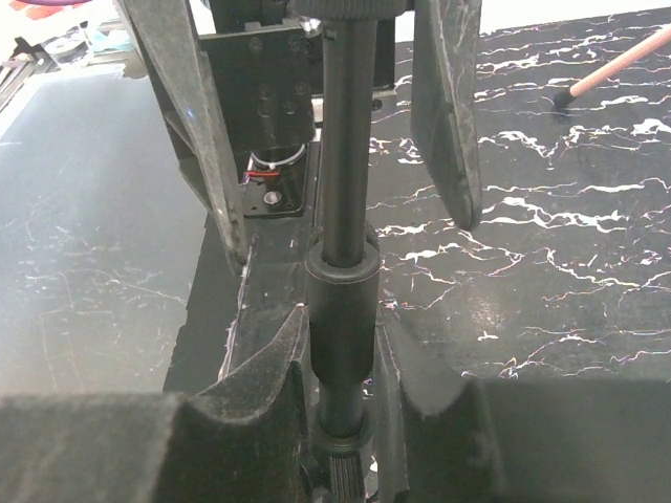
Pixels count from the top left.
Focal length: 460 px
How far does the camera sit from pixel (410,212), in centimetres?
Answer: 47.8 cm
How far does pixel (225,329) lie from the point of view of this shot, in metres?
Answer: 0.426 m
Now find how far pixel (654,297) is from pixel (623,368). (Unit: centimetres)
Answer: 7.7 cm
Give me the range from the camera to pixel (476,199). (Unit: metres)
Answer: 0.146 m
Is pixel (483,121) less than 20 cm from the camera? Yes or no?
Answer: No
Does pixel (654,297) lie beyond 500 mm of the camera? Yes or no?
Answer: No
